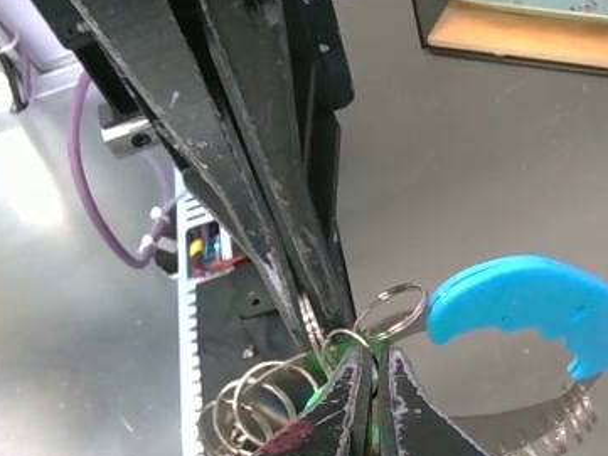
Input: For this image, determine the depth of the spot at pixel (373, 81).
1: 19.0 centimeters 2: 59.6 centimeters 3: 33.6 centimeters 4: 105.6 centimeters
Output: 2
Input: What's the depth to the spot at pixel (229, 270)?
1: 327.6 centimeters 2: 176.7 centimeters 3: 95.3 centimeters 4: 51.4 centimeters
Output: 4
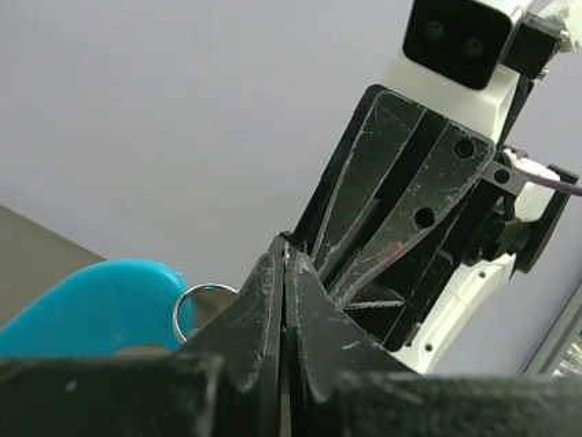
Input: For this image, determine the depth of the spot at pixel (58, 377).
1: 2.3 centimeters 2: 3.4 centimeters
Output: 2
Input: What's the depth to the spot at pixel (334, 84)?
1: 75.0 centimeters 2: 159.2 centimeters
Output: 1
